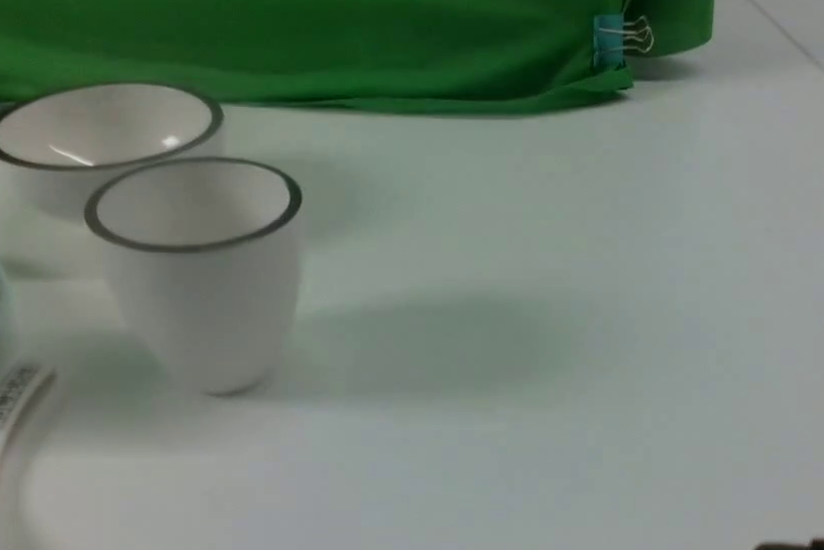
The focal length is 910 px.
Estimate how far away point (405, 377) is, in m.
0.389
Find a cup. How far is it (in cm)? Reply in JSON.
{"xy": [191, 219], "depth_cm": 37.6}
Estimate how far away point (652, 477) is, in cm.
34.2
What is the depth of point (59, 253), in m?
0.466
